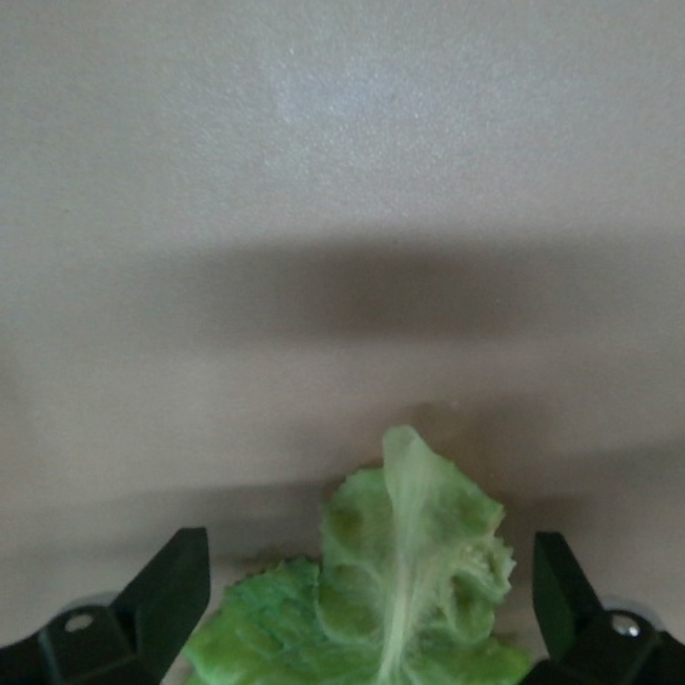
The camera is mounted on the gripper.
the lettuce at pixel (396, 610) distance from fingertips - 20 mm
